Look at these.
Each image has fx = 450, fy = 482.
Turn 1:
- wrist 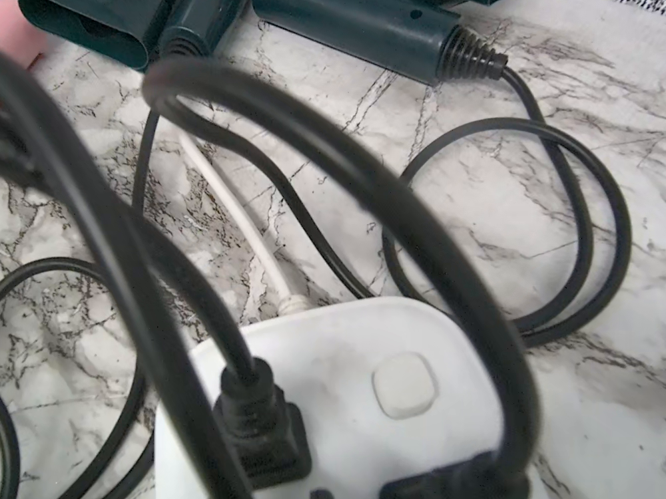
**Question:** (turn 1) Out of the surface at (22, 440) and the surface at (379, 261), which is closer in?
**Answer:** The surface at (22, 440), I think.

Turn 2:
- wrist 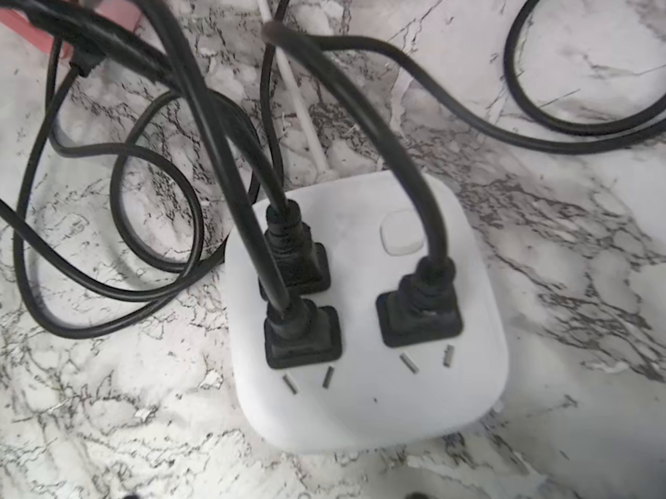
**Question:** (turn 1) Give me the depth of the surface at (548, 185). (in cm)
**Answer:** Estimated at 19.8 centimetres.

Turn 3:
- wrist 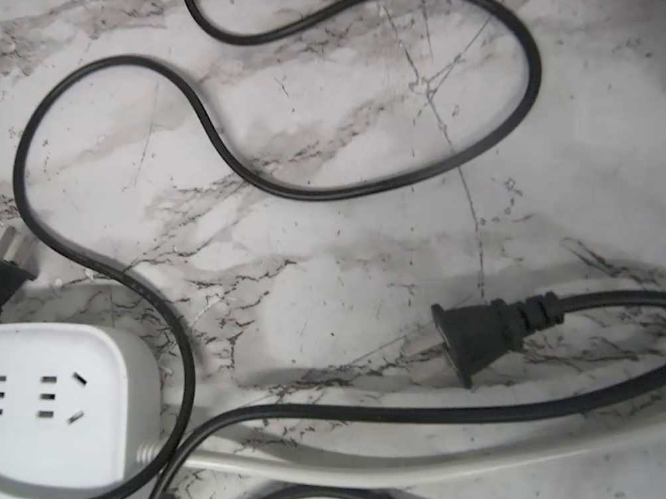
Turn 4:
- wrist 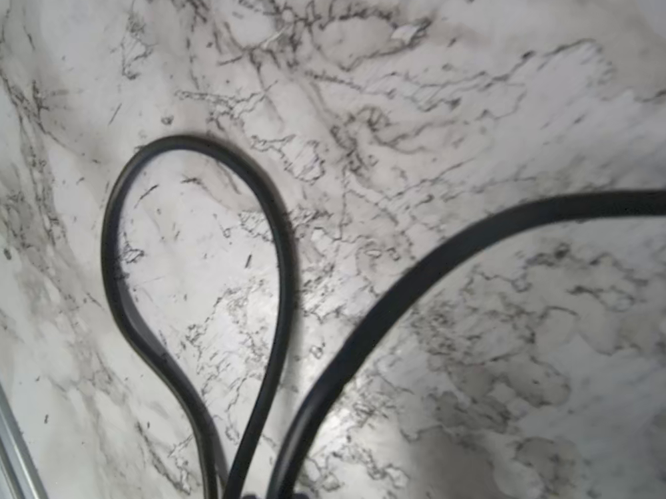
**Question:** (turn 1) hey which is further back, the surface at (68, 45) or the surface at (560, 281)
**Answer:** The surface at (68, 45) is the more distant one.

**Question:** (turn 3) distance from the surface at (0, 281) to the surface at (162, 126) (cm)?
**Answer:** It's about 10.6 centimetres.

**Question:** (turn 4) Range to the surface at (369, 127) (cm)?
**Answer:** It's about 13.4 centimetres away.

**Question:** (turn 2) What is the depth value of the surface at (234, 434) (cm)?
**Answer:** The surface at (234, 434) sits about 18.0 centimetres away.

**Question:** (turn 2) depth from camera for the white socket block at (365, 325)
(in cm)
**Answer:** The depth is 16.5 centimetres.

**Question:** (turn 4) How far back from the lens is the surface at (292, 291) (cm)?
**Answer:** The depth is 14.1 centimetres.

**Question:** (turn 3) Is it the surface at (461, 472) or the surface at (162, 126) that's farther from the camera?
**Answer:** My answer is the surface at (162, 126).

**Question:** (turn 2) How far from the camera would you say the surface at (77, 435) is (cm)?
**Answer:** The camera is 18.2 centimetres from the surface at (77, 435).

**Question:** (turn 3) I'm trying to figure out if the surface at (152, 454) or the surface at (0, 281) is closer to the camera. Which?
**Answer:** The surface at (152, 454) is in front.

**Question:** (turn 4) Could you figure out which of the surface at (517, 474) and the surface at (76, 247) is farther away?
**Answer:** The surface at (76, 247) is the farther one.

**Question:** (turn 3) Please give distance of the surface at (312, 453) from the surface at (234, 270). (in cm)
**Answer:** Straight line: 8.1 centimetres.

